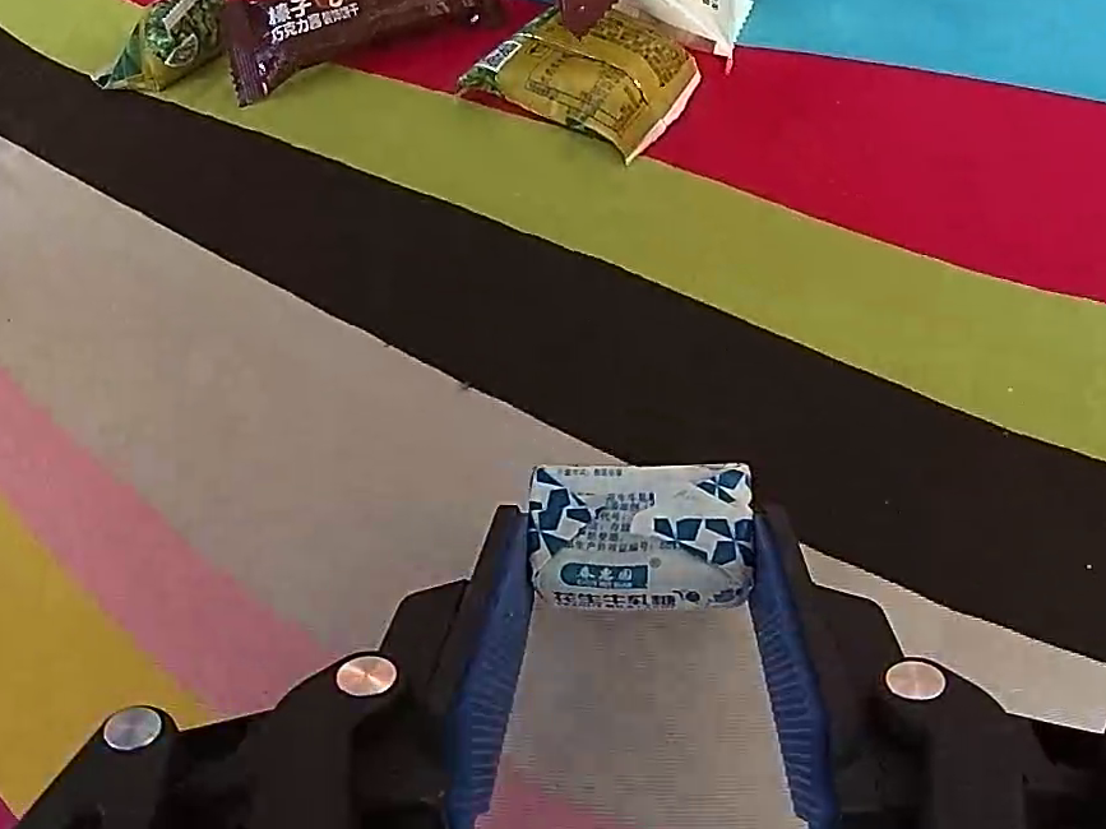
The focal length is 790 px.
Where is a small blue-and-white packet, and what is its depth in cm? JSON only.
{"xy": [638, 536], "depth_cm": 11.6}
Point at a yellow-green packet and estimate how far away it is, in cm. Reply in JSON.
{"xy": [589, 87], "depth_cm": 20.9}
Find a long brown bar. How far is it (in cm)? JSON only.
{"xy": [362, 15], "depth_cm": 23.3}
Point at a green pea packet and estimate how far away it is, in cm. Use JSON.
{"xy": [165, 38], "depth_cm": 21.1}
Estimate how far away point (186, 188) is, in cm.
19.8
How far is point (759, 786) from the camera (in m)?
0.11
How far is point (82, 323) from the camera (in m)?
0.16
